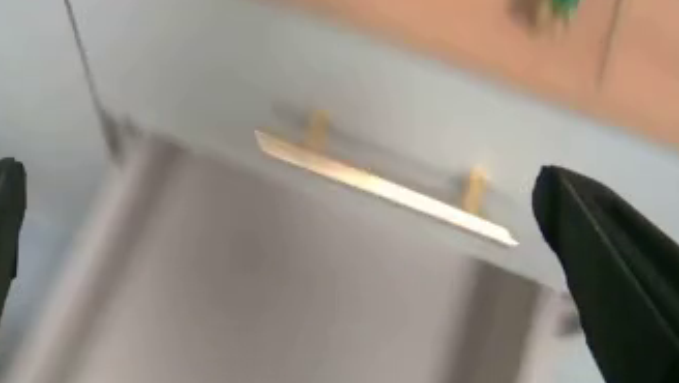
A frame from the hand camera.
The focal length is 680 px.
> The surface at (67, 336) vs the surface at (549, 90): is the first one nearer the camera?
no
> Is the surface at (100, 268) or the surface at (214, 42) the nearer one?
That's the surface at (214, 42).
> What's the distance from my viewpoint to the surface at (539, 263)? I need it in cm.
Its depth is about 46.0 centimetres.
